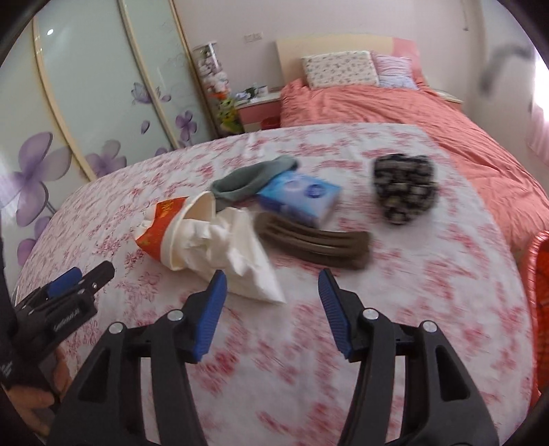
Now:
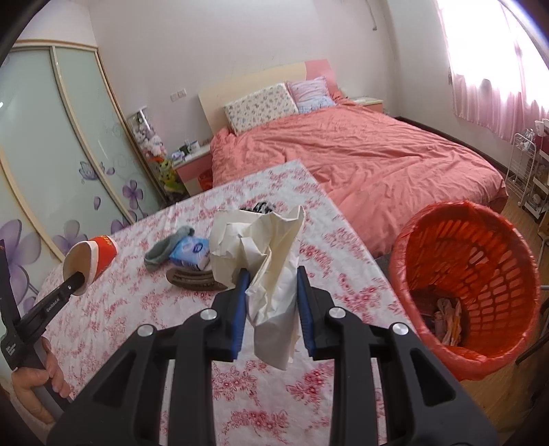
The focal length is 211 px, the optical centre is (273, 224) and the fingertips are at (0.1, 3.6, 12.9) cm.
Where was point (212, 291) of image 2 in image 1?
[339, 269]
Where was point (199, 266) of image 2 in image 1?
[318, 220]
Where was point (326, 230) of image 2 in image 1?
[478, 220]
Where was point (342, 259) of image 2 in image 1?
[497, 264]
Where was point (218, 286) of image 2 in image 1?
[352, 262]
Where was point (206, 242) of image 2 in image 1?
[330, 186]
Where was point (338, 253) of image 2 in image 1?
[493, 255]
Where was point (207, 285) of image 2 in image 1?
[329, 256]
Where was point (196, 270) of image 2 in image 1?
[306, 225]
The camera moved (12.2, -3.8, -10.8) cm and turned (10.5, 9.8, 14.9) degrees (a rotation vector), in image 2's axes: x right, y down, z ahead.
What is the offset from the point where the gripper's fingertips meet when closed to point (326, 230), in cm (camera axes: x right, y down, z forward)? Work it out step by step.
Same point in image 1: (478, 220)
Lens distortion: too large to triangulate
Depth by eye ≈ 30.2 cm
Right of the camera ≈ 7.8 cm
Down from the camera ≈ 0.9 cm
From the fingertips = (right, down, depth) − fingertips = (7.8, 0.9, 30.2) − (0.1, 3.6, 12.9) = (7.7, -2.7, 17.3) cm
Would closing now pinch that exact spot? no
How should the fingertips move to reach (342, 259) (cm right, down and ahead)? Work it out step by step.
Same point in image 1: (497, 264)
Lens distortion: too large to triangulate
Depth by eye ≈ 25.6 cm
Right of the camera ≈ 8.9 cm
Down from the camera ≈ 4.5 cm
From the fingertips = (right, down, depth) − fingertips = (8.9, 4.5, 25.6) − (0.1, 3.6, 12.9) = (8.8, 0.9, 12.7) cm
Would closing now pinch that exact spot? no
